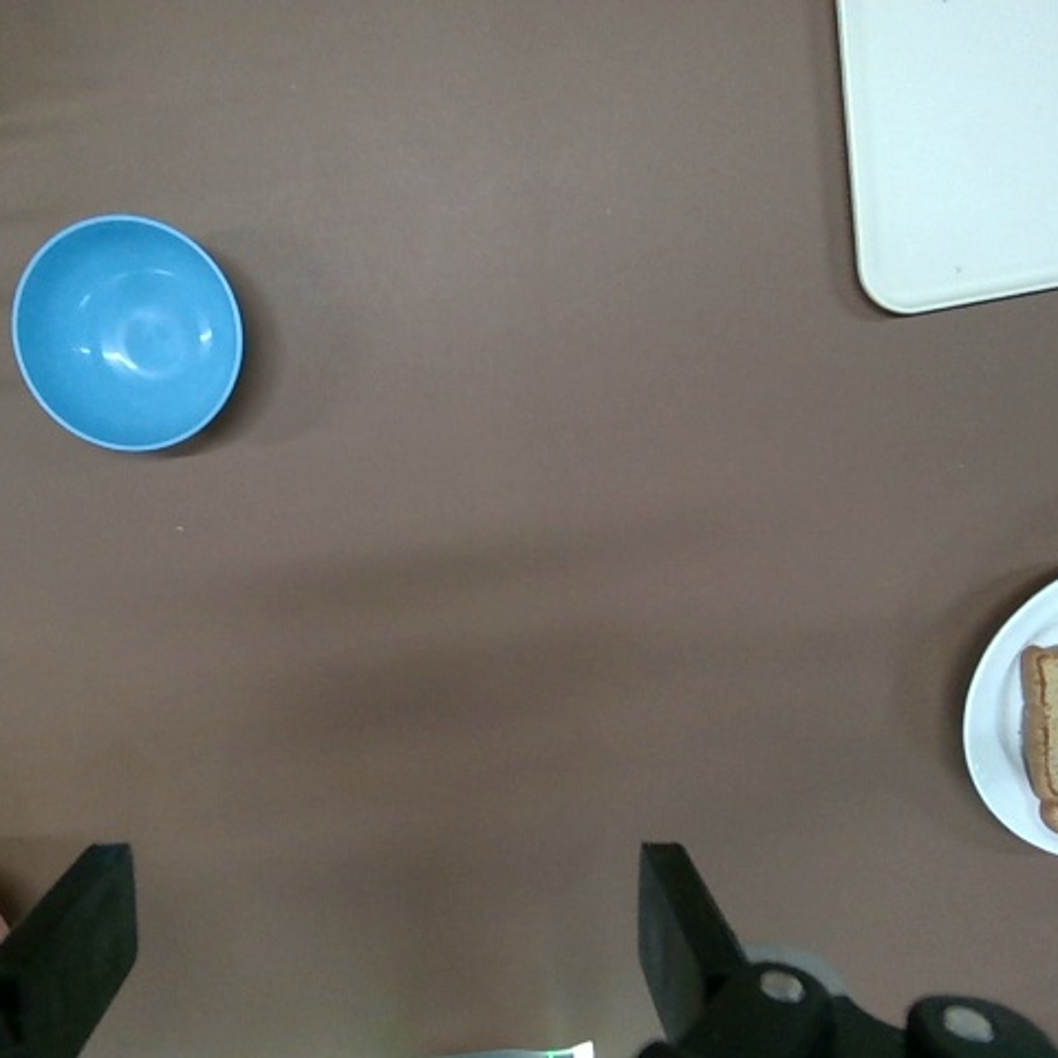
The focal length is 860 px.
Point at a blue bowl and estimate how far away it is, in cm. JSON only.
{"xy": [128, 336], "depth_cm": 53.9}
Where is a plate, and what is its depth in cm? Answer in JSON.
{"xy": [999, 730], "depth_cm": 58.3}
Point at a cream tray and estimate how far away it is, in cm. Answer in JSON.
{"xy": [999, 155], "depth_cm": 52.5}
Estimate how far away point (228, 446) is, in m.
0.559
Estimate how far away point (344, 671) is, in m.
0.589
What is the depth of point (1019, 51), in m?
0.514
